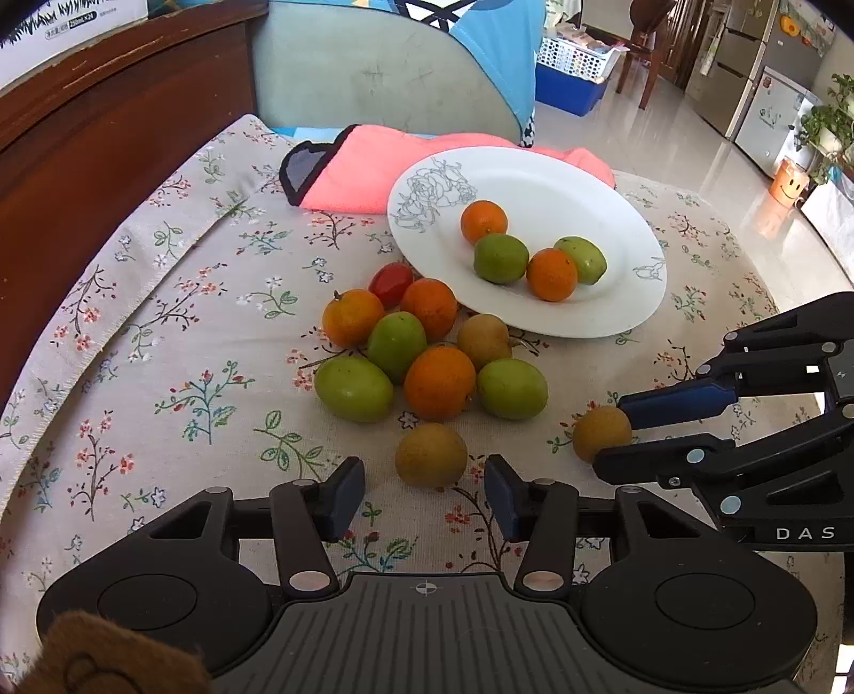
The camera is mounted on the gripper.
Camera directions only: what left/right, up/down and forward/back move takes the cloth near (182, 386) to the pink oven mitt near (348, 174)? In meters, please. Answer: right 0.071, up 0.156 and forward 0.088
The small red tomato near (389, 283) remains still. In the picture, must the pink oven mitt near (348, 174) travel down or up to get to it? Answer: down
In terms of the image's left and right, which way does the small red tomato near (389, 283) go to reach the white plate near (550, 198)? Answer: right
On the screen, to get to the brown-green fruit near (431, 456), which vertical direction does the small red tomato near (389, 283) need to take? Answer: down
Is the brown-green fruit near (431, 456) wider than 0.05 m across? Write 1 for yes and 0 for no. Answer: 0
What camera-frame translation would place the white plate near (550, 198) exactly where the brown-green fruit near (431, 456) is (left/right, up/down, forward/back)? In meters, please. Answer: left 0.097, down 0.172 and back 0.138
